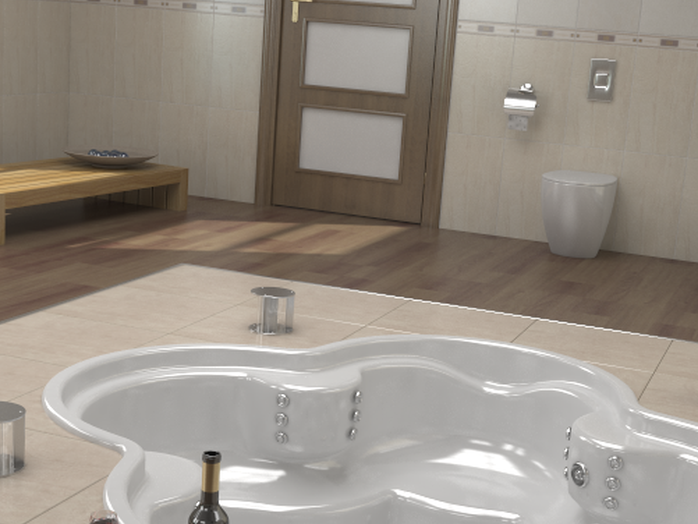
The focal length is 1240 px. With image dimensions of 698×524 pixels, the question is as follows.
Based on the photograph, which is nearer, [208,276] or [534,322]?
[534,322]

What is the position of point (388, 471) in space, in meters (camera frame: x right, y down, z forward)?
(0.13, 0.69, 4.02)

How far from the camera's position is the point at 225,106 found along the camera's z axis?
22.4ft

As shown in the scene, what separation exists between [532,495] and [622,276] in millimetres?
1879

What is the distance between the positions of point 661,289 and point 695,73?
3.96 ft

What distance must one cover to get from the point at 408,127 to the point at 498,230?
0.71 metres

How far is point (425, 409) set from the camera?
163 inches

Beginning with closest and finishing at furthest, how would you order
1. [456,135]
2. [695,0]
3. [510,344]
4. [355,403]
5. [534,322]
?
[355,403] < [510,344] < [534,322] < [695,0] < [456,135]

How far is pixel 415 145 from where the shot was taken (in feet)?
21.2

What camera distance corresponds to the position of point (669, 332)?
4540 mm

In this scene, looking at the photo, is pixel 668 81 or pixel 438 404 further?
pixel 668 81

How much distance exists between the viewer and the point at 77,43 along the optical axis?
23.3 ft

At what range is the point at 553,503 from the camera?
12.6 ft

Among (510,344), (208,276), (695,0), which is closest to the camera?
(510,344)

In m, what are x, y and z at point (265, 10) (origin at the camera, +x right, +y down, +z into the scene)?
(-0.44, -1.34, 6.63)

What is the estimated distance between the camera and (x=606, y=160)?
6110 mm

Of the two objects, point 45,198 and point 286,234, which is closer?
point 45,198

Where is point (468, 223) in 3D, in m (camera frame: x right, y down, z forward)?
(0.62, -0.20, 6.42)

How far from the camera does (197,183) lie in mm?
6961

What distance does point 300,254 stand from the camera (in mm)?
5516

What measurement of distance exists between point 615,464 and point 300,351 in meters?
1.04

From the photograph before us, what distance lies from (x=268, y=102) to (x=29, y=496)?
4.30 metres

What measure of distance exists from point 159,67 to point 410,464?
3.58 m
